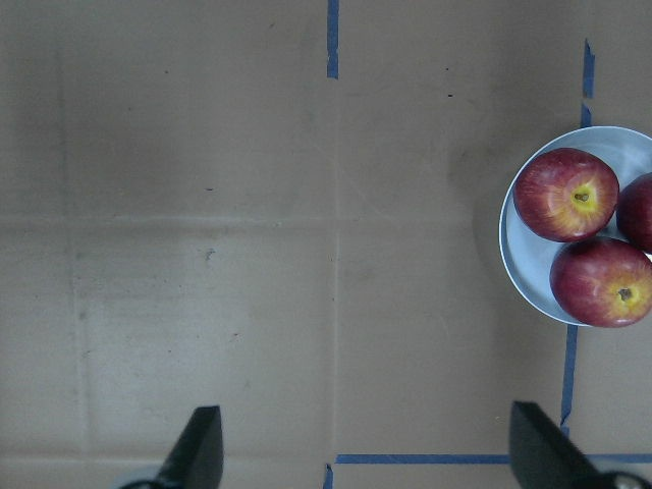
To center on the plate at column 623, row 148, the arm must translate right.
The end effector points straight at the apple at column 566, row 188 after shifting 0.176 m right and 0.080 m up.
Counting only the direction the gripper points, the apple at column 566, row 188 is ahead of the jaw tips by 0.226 m.
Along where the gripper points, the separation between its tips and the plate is 0.288 m.
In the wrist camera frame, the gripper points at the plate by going up.
